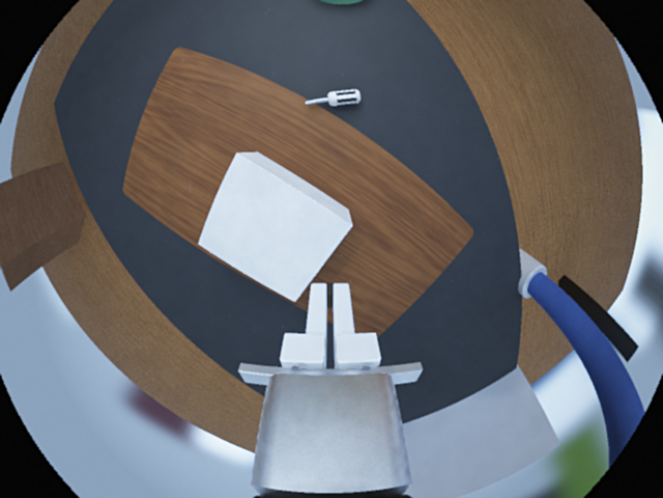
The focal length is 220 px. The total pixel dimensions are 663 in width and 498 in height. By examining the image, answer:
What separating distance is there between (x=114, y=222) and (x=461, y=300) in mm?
774

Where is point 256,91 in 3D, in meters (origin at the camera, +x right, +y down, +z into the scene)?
(-0.105, -0.220, 0.242)

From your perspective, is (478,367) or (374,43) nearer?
(374,43)

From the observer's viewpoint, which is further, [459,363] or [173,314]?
[459,363]

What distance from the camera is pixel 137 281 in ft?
1.256

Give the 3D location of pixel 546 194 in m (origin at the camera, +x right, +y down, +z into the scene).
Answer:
(1.437, -0.364, 0.936)

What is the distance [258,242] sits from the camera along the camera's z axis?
256 millimetres

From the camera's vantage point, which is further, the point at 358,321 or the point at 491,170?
the point at 358,321

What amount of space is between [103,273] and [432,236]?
96.71 inches

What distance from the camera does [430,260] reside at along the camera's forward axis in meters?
0.350

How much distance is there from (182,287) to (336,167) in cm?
38.3

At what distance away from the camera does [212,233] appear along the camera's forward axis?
0.826ft

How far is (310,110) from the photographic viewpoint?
0.256 metres

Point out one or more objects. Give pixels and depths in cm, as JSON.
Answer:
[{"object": "box", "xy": [272, 224], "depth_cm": 24.7}, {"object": "screwdriver", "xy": [339, 98], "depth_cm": 23.3}]

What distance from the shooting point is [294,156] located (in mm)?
283

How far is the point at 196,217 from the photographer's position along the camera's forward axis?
0.319 m

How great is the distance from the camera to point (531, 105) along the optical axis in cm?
71.1

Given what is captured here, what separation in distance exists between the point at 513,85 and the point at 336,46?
1290mm
